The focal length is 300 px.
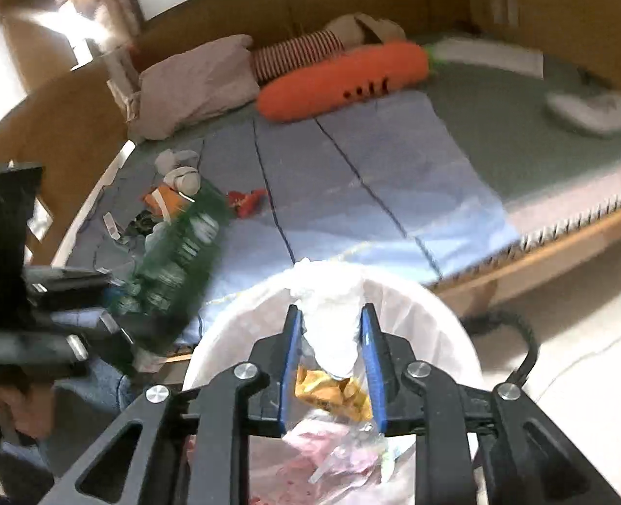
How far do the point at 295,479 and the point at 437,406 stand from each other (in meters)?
0.331

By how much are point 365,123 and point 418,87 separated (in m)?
0.255

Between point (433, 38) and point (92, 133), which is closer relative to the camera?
point (92, 133)

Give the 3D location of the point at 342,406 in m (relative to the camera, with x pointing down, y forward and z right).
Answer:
(0.191, 0.335, 0.036)

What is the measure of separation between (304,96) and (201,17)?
1.051m

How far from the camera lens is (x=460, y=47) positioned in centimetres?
94.4

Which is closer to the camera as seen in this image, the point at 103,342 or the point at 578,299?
the point at 103,342

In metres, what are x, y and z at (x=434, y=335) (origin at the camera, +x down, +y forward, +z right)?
(0.078, 0.254, 0.113)

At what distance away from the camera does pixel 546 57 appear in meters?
0.777

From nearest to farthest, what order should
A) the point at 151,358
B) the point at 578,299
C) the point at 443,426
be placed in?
1. the point at 443,426
2. the point at 151,358
3. the point at 578,299

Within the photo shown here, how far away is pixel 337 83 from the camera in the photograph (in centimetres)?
66.0

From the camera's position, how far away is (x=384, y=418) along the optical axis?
0.223 feet

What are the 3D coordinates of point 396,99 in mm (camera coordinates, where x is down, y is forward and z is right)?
(-394, 679, 216)

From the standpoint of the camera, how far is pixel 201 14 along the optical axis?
3.565ft

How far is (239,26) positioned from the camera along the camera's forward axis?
117.1cm

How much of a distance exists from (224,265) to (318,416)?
26.5cm

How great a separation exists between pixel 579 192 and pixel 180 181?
800mm

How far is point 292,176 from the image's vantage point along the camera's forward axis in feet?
1.882

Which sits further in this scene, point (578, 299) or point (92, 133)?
point (92, 133)

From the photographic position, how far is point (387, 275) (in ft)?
0.954

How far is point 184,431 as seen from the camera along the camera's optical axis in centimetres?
6.9

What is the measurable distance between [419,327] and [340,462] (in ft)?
0.690

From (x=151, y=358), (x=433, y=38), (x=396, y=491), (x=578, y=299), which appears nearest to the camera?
(x=151, y=358)
